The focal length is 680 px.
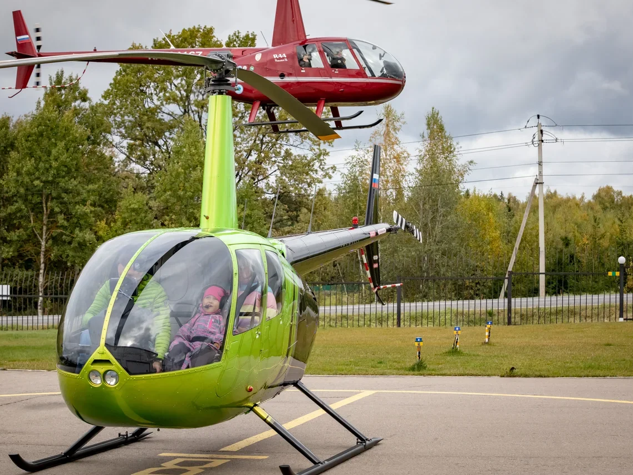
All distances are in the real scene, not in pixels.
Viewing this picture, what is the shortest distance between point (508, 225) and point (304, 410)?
171 ft

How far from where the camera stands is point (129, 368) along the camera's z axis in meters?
5.09

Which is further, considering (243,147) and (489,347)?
(243,147)

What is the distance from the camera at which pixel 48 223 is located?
1479 inches

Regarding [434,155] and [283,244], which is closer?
[283,244]

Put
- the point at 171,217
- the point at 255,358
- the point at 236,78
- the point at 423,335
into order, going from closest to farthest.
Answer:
the point at 255,358 → the point at 236,78 → the point at 423,335 → the point at 171,217

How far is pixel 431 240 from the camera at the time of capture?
135ft

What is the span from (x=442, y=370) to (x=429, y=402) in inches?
140

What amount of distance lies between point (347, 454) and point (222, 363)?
209 centimetres

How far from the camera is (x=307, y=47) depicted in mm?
13647

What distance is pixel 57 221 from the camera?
37.3m

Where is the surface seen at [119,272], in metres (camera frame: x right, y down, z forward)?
(-1.60, 0.28, 5.51)

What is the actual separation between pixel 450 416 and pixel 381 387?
9.11 feet

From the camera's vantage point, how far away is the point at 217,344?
212 inches

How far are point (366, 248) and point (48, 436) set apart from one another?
731 cm

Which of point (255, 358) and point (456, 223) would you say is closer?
point (255, 358)

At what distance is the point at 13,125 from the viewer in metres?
45.5

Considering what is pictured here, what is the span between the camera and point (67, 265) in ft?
131

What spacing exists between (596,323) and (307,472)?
64.3ft

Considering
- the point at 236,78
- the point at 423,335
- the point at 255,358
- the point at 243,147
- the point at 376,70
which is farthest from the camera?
the point at 243,147

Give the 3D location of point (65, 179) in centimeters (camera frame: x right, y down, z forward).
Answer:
(-1323, -309, 3577)

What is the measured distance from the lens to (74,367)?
17.2ft

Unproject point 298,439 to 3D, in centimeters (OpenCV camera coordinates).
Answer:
(-20, 230, 774)
